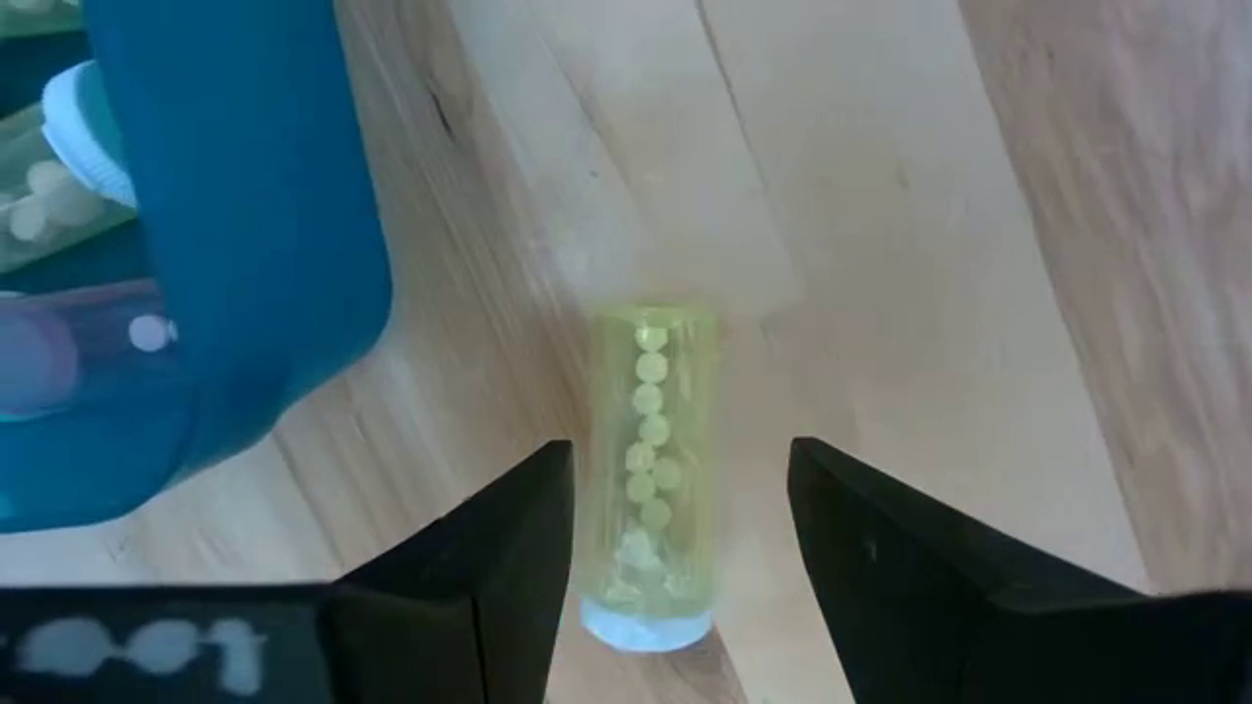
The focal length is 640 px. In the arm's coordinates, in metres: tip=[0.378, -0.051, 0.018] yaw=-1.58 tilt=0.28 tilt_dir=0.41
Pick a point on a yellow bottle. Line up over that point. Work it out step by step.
Yellow bottle: pixel (650, 487)
Spot straight below the gripper: (692, 443)
Offset right in the picture ≈ -0.008 m
Offset up in the picture ≈ -0.009 m
Picture right, in the arm's axes = (cos(yaw), sin(yaw)) = (cos(-1.58), sin(-1.58)) = (-0.009, -1.000)
Picture up, in the arm's axes = (-sin(yaw), cos(yaw)) = (1.000, -0.009)
Move = offset right · picture right + offset up · picture up = -0.008 · (-0.009, -1.000) + (-0.009) · (1.000, -0.009) = (-0.009, 0.008) m
New position = tip + move = (0.378, -0.051) + (-0.009, 0.008) = (0.369, -0.043) m
Length of the move = √((-0.009)² + 0.008²) = 0.012 m
Lined up before the move (within 0.02 m)? 0.012 < 0.02, so yes
